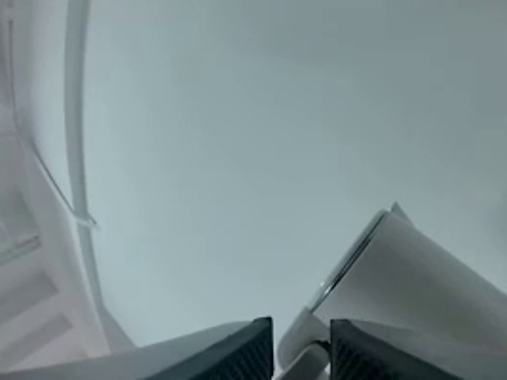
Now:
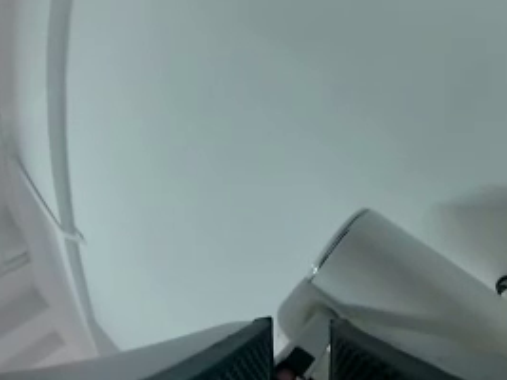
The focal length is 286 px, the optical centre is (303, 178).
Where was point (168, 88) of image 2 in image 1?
[189, 78]
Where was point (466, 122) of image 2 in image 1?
[490, 123]
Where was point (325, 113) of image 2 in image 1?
[350, 108]
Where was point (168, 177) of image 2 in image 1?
[185, 167]
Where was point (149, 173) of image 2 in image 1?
[166, 163]
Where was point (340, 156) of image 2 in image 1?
[363, 152]
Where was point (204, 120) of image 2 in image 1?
[225, 111]
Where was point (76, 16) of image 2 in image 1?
[96, 3]
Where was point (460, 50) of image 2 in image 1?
[488, 51]
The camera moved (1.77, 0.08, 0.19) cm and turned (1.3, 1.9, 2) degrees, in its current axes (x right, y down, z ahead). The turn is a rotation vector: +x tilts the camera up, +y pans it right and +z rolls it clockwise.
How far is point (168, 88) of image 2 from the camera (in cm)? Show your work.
Match in image 1: (189, 78)
Lens distortion: too large to triangulate
Depth ≈ 53.3 cm
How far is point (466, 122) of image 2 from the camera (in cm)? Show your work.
Match in image 1: (490, 123)
Lens distortion: too large to triangulate
Depth ≈ 31.7 cm
